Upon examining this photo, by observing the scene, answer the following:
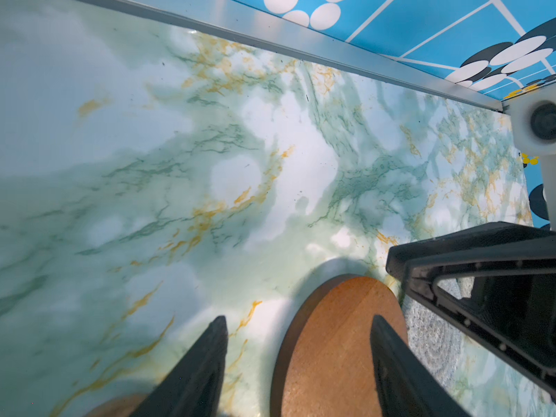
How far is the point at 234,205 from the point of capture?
0.125 m

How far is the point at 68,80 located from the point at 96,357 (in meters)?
0.099

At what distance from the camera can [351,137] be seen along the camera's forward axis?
0.175m

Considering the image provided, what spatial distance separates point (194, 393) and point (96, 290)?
54 mm

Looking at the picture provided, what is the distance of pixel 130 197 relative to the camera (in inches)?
4.03

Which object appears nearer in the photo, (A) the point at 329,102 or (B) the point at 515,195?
(A) the point at 329,102

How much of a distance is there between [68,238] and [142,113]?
2.13 inches

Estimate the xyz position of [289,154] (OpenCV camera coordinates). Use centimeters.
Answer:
(0.8, -3.2, 14.5)

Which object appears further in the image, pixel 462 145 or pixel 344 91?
pixel 462 145

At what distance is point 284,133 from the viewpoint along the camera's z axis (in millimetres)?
144

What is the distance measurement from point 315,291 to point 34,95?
0.152 metres

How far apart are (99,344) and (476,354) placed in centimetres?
35.6

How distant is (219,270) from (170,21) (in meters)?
0.117

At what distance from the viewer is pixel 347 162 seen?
17.1cm

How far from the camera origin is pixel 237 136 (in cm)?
12.8

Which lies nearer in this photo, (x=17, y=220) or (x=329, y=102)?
(x=17, y=220)

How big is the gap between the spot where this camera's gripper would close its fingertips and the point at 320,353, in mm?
52

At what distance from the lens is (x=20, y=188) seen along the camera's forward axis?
0.285 feet

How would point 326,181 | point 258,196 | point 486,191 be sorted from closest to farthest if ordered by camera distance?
point 258,196 < point 326,181 < point 486,191

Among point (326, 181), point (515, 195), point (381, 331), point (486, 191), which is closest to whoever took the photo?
point (381, 331)

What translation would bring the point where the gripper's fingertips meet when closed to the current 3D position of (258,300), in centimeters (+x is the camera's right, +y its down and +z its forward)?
(-1.7, 0.0, 3.1)

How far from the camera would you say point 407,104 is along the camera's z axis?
222 millimetres

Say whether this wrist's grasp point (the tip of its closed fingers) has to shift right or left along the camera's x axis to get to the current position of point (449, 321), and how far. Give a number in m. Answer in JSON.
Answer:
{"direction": "right", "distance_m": 0.077}

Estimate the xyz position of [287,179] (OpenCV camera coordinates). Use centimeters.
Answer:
(0.7, -1.7, 14.3)

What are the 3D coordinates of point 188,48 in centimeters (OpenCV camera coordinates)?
(-4.4, -7.6, 11.8)

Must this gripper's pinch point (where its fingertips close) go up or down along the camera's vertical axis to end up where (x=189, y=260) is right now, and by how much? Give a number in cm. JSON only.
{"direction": "up", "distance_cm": 2.3}

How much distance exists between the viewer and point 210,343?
3.29 inches
